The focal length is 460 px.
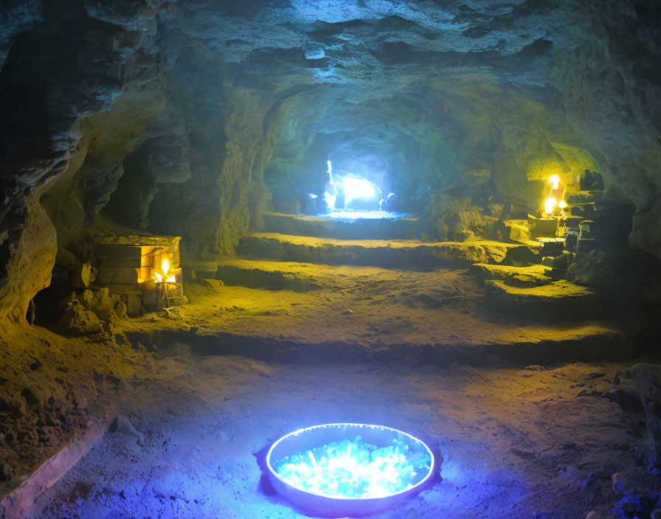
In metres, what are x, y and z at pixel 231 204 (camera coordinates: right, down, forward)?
(-2.25, -1.25, 10.45)

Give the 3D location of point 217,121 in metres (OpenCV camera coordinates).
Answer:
(-2.27, -2.77, 9.23)

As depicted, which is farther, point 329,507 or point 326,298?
point 326,298

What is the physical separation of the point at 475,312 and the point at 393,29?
437cm

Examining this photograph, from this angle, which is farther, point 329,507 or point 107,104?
point 107,104

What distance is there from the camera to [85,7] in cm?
374

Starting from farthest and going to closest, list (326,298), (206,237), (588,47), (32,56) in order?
1. (206,237)
2. (326,298)
3. (588,47)
4. (32,56)

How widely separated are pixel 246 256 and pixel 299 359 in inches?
196

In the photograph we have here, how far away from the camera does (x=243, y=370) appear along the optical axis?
5703 millimetres

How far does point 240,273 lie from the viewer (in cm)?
919

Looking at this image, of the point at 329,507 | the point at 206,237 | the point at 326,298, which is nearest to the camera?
the point at 329,507

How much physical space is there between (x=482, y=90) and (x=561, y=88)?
3.39 m

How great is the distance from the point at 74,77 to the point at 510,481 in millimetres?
4771

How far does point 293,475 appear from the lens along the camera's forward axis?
345cm

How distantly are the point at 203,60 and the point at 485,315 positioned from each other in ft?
20.8

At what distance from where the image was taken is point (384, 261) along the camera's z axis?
33.4 feet

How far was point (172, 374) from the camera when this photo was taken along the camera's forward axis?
17.5 ft

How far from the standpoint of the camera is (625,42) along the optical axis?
14.8ft

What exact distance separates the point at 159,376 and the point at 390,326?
329 cm

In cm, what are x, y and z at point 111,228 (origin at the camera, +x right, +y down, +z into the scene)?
(-360, -50, 756)

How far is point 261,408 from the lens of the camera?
478 centimetres

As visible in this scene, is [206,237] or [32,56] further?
[206,237]

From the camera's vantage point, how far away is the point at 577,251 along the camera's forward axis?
751 cm
